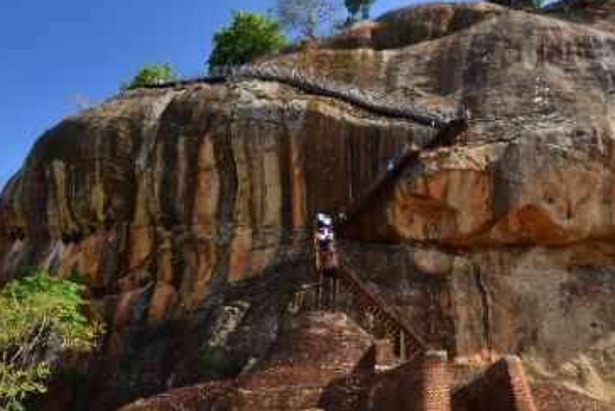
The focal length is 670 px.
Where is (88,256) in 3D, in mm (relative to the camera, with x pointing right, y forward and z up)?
(-7893, 24955, -1885)

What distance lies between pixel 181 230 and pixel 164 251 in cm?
93

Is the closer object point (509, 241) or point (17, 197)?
point (509, 241)

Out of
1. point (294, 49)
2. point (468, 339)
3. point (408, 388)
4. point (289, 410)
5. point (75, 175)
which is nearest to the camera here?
point (408, 388)

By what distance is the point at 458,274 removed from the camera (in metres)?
21.5

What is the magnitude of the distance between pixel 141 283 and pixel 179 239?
2.16 metres

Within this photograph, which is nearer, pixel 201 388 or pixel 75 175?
pixel 201 388

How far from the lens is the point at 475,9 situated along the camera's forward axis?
30.4m

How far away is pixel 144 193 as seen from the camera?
80.7 ft

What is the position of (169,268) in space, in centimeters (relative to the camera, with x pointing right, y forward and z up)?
(-477, 2376, -221)

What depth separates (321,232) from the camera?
18641mm

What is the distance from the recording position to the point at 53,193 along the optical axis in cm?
2628

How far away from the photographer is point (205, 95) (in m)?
25.5

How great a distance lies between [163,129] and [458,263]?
459 inches

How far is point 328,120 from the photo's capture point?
77.6 ft

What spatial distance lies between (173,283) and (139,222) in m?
2.69

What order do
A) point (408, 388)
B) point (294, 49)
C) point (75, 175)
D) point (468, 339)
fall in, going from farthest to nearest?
point (294, 49), point (75, 175), point (468, 339), point (408, 388)

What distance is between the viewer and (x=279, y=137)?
2367 cm

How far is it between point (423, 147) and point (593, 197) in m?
5.81

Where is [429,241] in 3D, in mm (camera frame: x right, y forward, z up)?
(4071, 22061, -1184)

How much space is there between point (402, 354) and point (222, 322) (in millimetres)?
7255

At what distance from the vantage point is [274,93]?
2494 cm

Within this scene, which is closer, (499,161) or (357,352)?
(357,352)
